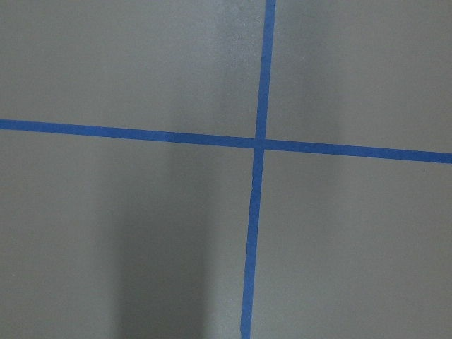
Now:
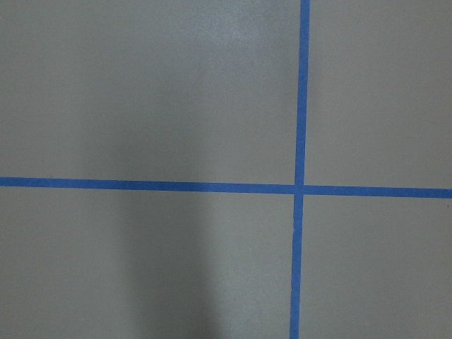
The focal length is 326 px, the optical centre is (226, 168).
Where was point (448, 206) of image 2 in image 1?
[427, 174]
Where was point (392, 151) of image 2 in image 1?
[365, 110]
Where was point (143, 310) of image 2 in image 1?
[84, 273]
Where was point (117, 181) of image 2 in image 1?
[67, 128]
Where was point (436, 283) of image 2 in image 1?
[413, 260]
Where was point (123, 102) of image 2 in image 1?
[80, 46]
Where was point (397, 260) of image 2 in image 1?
[369, 232]
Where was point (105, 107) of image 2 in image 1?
[61, 50]
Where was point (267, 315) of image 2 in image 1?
[221, 286]
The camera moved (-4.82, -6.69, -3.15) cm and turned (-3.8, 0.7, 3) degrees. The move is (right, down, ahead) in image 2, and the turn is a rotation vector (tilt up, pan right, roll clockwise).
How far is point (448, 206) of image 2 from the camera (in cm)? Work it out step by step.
In image 1: (427, 174)
Lens distortion: small
Without the rotation = (427, 174) rotated by (3.8, -0.7, -3) degrees = (421, 142)
Shift in y = 142 - 206 = -64 px
Pixels from centre = 142 - 168 = -26 px
Depth = (focal length · move down - pixels from centre · move ahead) / shift = (326 · (-6.69) - (-26) · (-3.15)) / (-64) = (-2180.94 - 81.9) / (-64) = -2262.84 / (-64) = 35.4 cm
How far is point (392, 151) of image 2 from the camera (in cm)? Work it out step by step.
In image 1: (365, 110)
Lens distortion: small
Without the rotation = (365, 110) rotated by (3.8, -0.7, -3) degrees = (359, 81)
Shift in y = 81 - 151 = -70 px
Pixels from centre = 81 - 168 = -87 px
Depth = (focal length · move down - pixels from centre · move ahead) / shift = (326 · (-6.69) - (-87) · (-3.15)) / (-70) = (-2180.94 - 274.05) / (-70) = -2454.99 / (-70) = 35.1 cm
